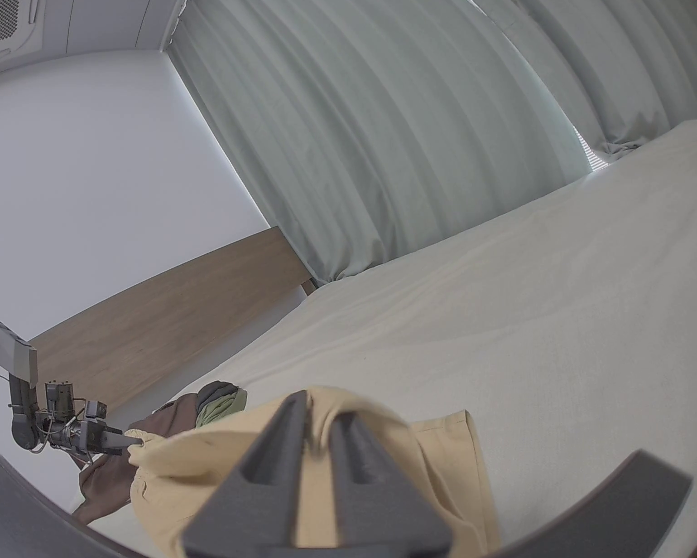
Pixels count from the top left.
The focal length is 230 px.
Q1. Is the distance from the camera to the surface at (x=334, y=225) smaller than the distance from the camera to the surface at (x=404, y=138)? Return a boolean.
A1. False

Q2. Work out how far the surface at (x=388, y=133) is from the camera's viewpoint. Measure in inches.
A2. Approximately 34.3 inches.

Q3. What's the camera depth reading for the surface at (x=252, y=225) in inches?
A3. Approximately 52.2 inches.

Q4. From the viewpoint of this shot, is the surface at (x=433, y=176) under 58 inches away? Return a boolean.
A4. True

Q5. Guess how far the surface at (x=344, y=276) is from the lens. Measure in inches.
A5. Approximately 51.5 inches.

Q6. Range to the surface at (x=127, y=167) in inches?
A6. Approximately 32.6 inches.

